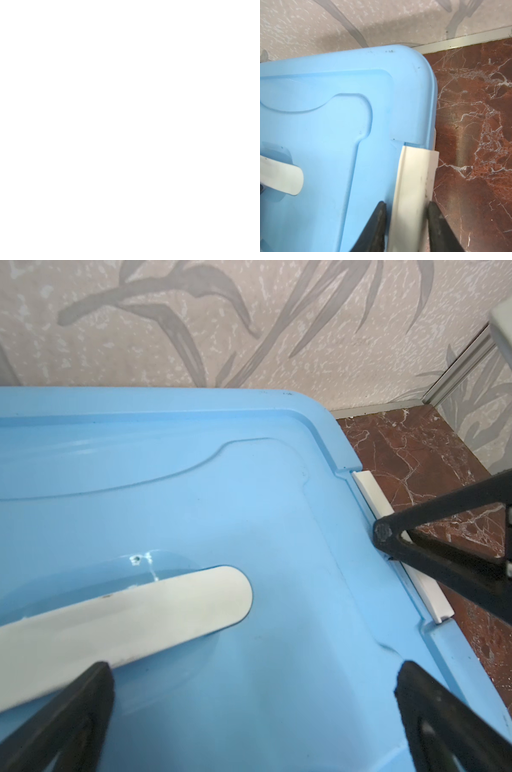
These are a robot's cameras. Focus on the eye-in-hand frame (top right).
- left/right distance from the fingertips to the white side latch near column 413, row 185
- 0.6 centimetres right.
